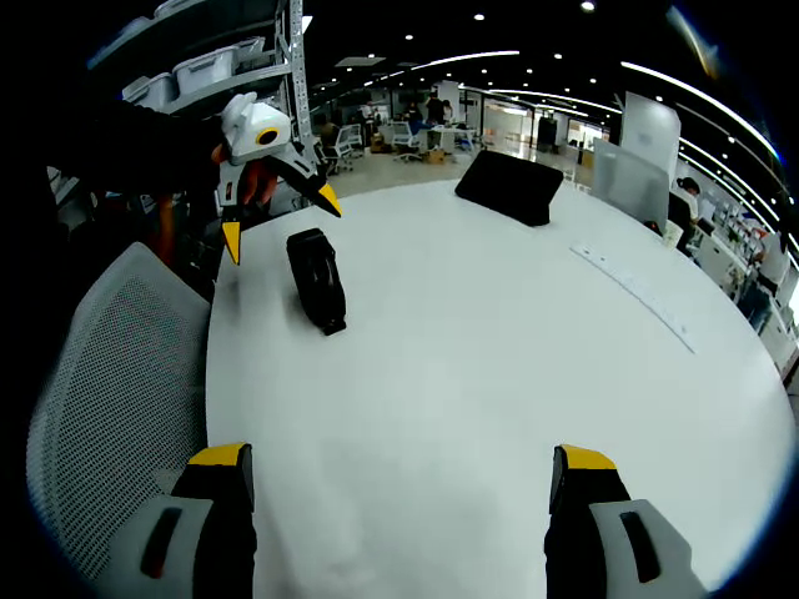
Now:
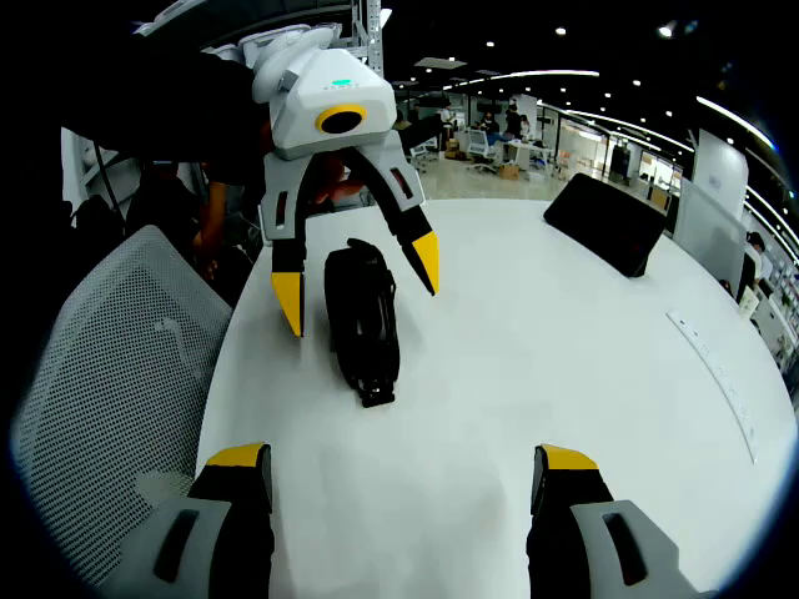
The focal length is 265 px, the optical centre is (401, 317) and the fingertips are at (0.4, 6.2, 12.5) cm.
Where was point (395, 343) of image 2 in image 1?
[342, 286]
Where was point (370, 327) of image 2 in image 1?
[325, 276]
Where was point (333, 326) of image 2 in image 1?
[298, 284]
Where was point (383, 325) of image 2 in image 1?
[331, 275]
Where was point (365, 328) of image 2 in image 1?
[319, 275]
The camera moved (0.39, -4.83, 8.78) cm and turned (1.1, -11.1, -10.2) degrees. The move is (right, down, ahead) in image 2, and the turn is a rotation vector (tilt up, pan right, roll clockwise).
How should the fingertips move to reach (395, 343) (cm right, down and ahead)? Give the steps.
Same point in image 1: (342, 286)
Lens distortion: small
With the camera's turn undone = (342, 286) rotated by (-1.1, 11.1, 10.2) degrees = (400, 287)
Disparity in y = 287 - 343 = -56 px
Pixels from centre = 287 - 317 = -30 px
Depth = (focal length · move down - pixels from centre · move ahead) / disparity = (265 · (-4.83) - (-30) · 8.78) / (-56) = (-1279.95 - (-263.4)) / (-56) = -1016.55 / (-56) = 18.2 cm
Right of the camera = (x - centre x) · depth / focal length = (395 - 401) · 18.2 / 265 = -0.4 cm
Down from the camera = (y - centre y) · depth / focal length = (343 - 317) · 18.2 / 265 = 1.8 cm
Offset = (right, down, depth) - fingertips = (-0.4, 1.8, 18.2) - (0.4, 6.2, 12.5) = (-0.8, -4.4, 5.7) cm
Would the fingertips close on that exact spot? no
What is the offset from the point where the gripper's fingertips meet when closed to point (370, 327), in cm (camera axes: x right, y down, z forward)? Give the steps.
Same point in image 1: (325, 276)
Lens distortion: small
With the camera's turn undone = (325, 276) rotated by (-1.1, 11.1, 10.2) degrees = (386, 275)
Disparity in y = 275 - 327 = -52 px
Pixels from centre = 275 - 317 = -42 px
Depth = (focal length · move down - pixels from centre · move ahead) / disparity = (265 · (-4.83) - (-42) · 8.78) / (-52) = (-1279.95 - (-368.76)) / (-52) = -911.19 / (-52) = 17.5 cm
Right of the camera = (x - centre x) · depth / focal length = (370 - 401) · 17.5 / 265 = -2.0 cm
Down from the camera = (y - centre y) · depth / focal length = (327 - 317) · 17.5 / 265 = 0.7 cm
Offset = (right, down, depth) - fingertips = (-2.0, 0.7, 17.5) - (0.4, 6.2, 12.5) = (-2.4, -5.5, 5.0) cm
Would the fingertips close on that exact spot? no
